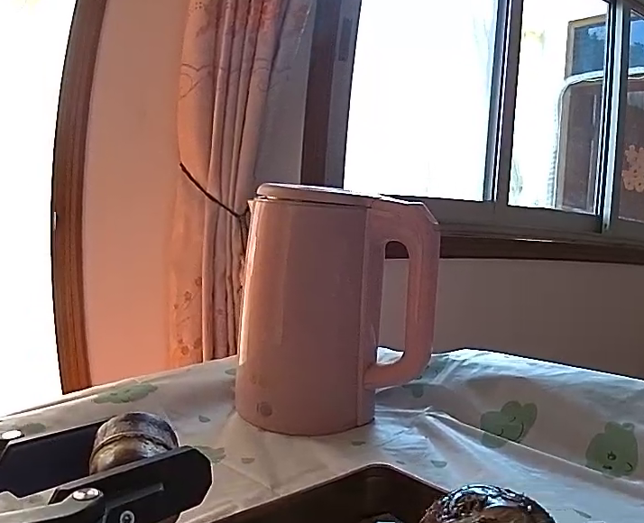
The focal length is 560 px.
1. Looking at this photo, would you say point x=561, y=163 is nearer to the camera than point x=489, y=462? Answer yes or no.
No
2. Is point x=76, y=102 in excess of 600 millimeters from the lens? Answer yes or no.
Yes
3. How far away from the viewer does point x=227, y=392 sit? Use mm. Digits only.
550
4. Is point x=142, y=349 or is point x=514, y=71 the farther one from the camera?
point x=514, y=71
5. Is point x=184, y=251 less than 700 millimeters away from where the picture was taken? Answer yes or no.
No
